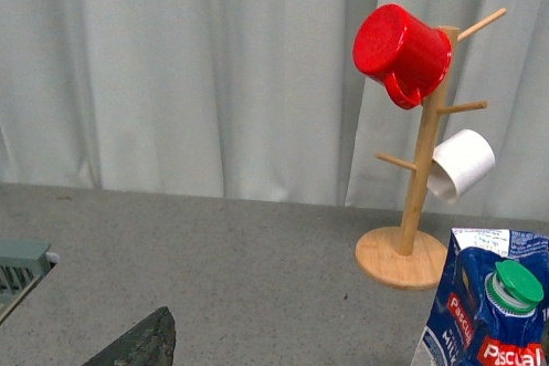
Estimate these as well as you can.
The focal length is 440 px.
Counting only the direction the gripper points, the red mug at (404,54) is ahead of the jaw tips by 13.8 inches.
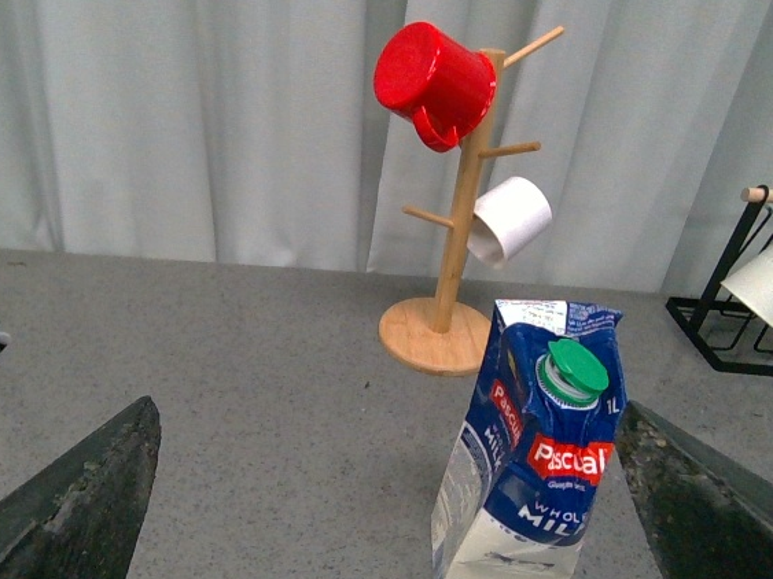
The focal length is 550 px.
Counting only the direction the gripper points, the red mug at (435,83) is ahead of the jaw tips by 13.7 inches.
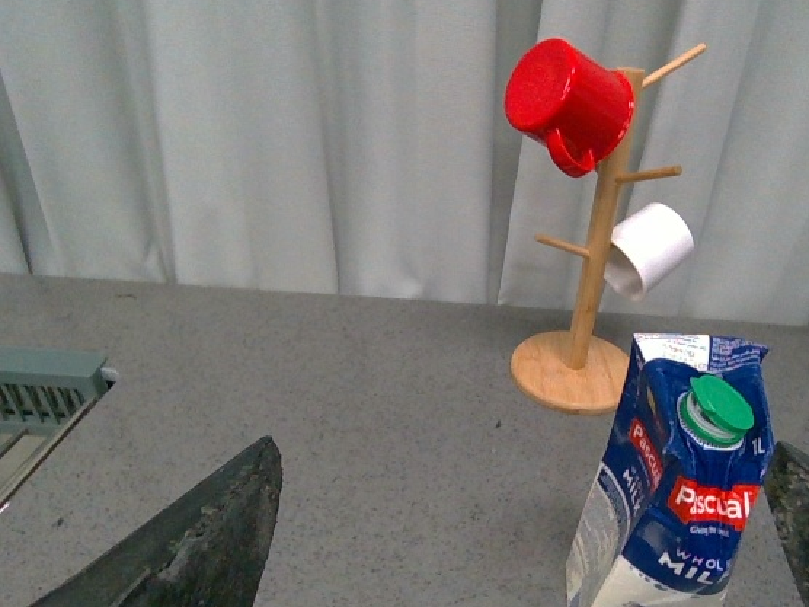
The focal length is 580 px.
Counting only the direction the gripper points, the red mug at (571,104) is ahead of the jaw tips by 13.7 inches.
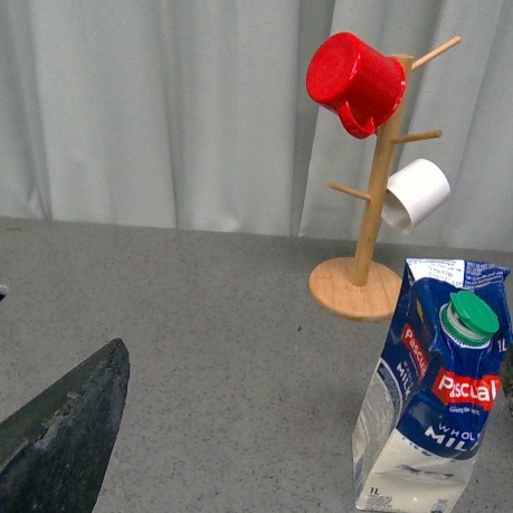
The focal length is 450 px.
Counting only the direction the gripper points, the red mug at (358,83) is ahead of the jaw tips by 13.7 inches.
